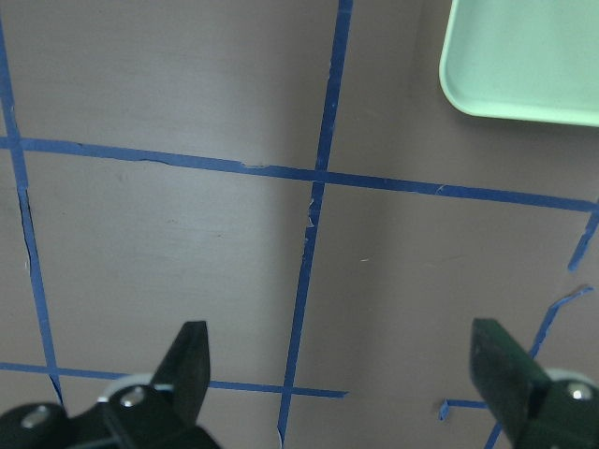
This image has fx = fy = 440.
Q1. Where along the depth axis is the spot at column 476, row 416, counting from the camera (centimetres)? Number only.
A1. 47.7

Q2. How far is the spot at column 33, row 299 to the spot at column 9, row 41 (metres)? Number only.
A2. 0.223

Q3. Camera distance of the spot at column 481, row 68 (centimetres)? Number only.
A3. 31.9

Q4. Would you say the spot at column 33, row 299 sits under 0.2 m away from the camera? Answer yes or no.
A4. no

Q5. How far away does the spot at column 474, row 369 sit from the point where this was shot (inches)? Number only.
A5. 5.6

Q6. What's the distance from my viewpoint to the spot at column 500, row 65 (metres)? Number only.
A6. 0.318

